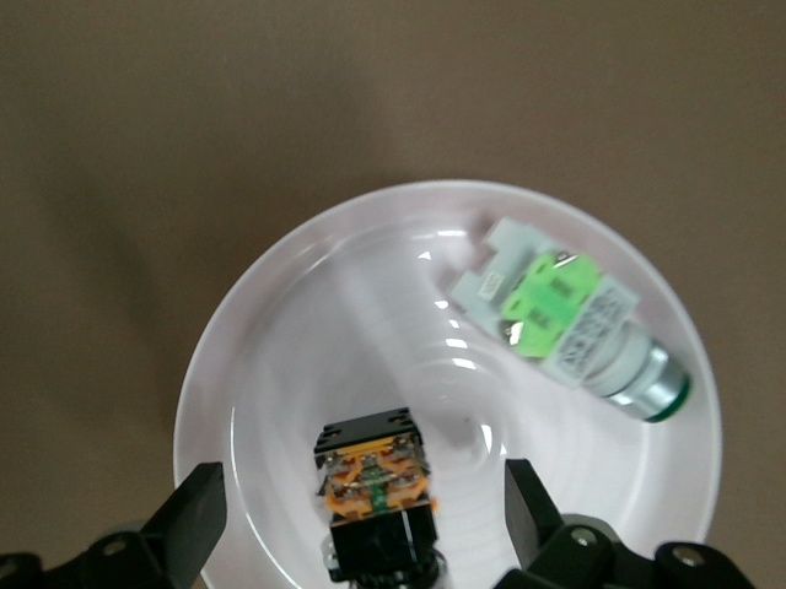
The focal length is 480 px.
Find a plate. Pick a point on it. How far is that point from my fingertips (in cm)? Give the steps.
Where the fingertips would meet: at (364, 469), depth ≈ 16.4 cm
Plate: at (339, 328), depth ≈ 16.6 cm
Ahead = object depth - fingertip depth = 16.6 - 16.4 = 0.2 cm
Right of the fingertips ≈ -0.9 cm
Down from the fingertips ≈ -4.9 cm
Straight-line distance = √(ahead² + right² + down²) = √(0.2² + (-0.9)² + (-4.9)²) = 5.0 cm
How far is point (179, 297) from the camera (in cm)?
17.0
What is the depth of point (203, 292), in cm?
17.0
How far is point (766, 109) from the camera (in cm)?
17.6
